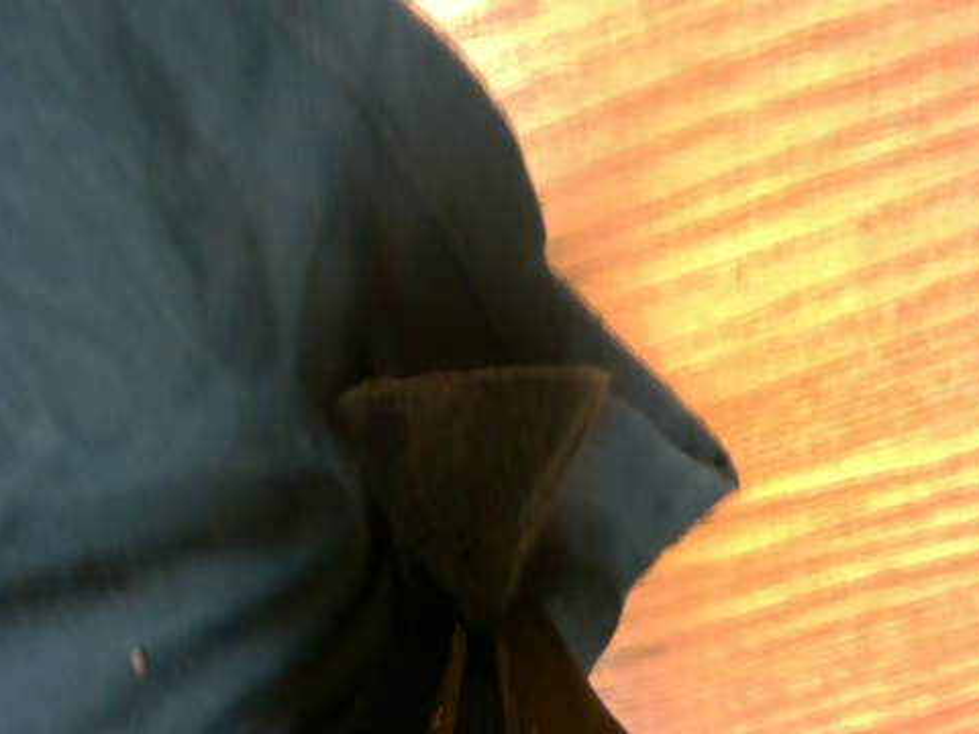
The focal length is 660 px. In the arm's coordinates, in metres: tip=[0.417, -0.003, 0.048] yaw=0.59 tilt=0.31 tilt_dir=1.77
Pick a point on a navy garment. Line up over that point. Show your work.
Navy garment: at (188, 223)
Where the gripper would land: (450, 484)
Gap right in the picture: about -0.054 m
Gap up in the picture: about 0.058 m
Picture right, in the arm's axes = (cos(yaw), sin(yaw)) = (cos(0.59), sin(0.59)) = (0.831, 0.556)
Picture up, in the arm's axes = (-sin(yaw), cos(yaw)) = (-0.556, 0.831)
Move = gap right * picture right + gap up * picture up = -0.054 * (0.831, 0.556) + 0.058 * (-0.556, 0.831) = (-0.077, 0.018) m
Goal = tip + move = (0.417, -0.003) + (-0.077, 0.018) = (0.340, 0.015) m
Length of the move = sqrt((-0.077)^2 + 0.018^2) = 0.079 m
Already lined up (within 0.02 m)? 0.079 >= 0.02, so no
